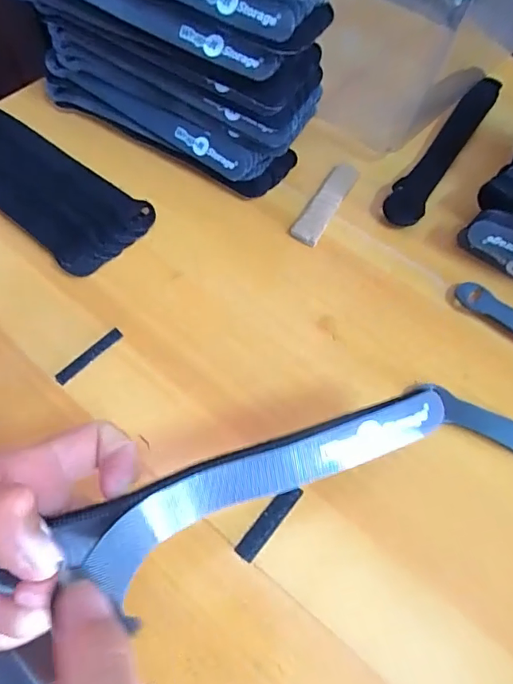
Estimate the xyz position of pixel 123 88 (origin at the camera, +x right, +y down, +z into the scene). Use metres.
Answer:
(-0.104, -0.198, 0.380)

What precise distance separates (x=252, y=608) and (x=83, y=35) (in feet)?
1.271

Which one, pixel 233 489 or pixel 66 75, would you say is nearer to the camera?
pixel 233 489

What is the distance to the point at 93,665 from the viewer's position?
112 millimetres

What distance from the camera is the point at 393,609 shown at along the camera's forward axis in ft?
0.840

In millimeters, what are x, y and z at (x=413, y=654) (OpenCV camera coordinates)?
(78, 156, 246)

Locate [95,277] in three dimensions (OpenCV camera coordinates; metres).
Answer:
(-0.109, -0.044, 0.331)

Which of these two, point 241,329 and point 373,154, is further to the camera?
point 373,154

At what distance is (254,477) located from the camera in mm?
196

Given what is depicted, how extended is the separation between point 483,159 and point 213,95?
23.8cm

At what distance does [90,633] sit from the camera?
0.118 m

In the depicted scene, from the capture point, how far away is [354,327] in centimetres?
32.4

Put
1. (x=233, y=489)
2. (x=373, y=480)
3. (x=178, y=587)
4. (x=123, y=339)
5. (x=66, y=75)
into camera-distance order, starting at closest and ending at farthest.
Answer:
(x=233, y=489) → (x=178, y=587) → (x=373, y=480) → (x=123, y=339) → (x=66, y=75)

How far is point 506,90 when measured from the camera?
17.40 inches

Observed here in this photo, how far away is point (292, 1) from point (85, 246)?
19.7 cm

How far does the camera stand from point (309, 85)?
33.8cm

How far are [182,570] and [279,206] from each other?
25.8 centimetres

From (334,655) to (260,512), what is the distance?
73 mm

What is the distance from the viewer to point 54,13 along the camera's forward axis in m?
0.342

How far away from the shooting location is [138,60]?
13.56 inches

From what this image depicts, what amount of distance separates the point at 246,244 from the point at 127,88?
15.8 centimetres

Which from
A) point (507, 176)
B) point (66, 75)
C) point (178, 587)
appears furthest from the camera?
point (66, 75)

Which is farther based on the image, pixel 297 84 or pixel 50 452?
pixel 297 84
